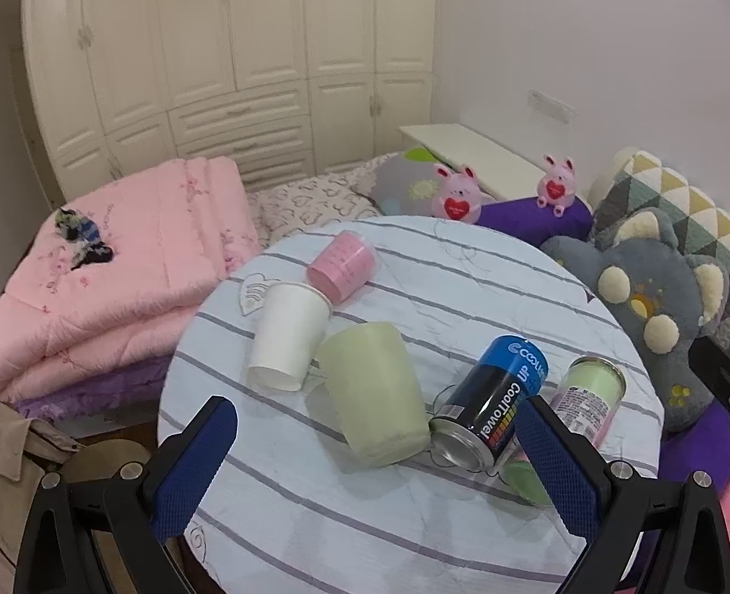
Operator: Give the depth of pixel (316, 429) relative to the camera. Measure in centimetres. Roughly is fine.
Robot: 28 centimetres.
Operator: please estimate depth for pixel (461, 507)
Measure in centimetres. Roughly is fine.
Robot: 23 centimetres.
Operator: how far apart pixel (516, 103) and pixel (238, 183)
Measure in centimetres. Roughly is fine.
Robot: 128 centimetres.
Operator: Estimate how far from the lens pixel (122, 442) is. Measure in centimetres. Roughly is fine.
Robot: 51 centimetres.
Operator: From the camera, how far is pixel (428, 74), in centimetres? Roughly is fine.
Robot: 176 centimetres.
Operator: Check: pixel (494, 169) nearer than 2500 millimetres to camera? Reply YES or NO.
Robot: YES.
